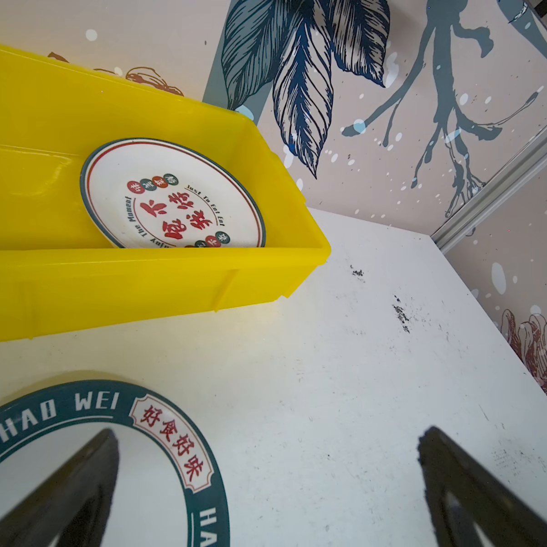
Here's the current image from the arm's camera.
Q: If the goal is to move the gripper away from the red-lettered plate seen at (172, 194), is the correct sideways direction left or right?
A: right
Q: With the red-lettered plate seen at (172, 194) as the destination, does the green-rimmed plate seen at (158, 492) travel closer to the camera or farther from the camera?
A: farther
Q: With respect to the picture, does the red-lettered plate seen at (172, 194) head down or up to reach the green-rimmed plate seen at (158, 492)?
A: down
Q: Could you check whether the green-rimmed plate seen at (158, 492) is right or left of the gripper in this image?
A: left
